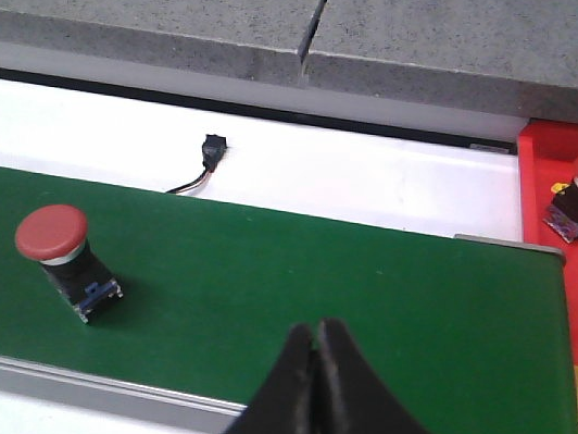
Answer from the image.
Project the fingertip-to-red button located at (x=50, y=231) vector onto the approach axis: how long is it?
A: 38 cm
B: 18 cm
B
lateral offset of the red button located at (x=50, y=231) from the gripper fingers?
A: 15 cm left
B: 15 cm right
A
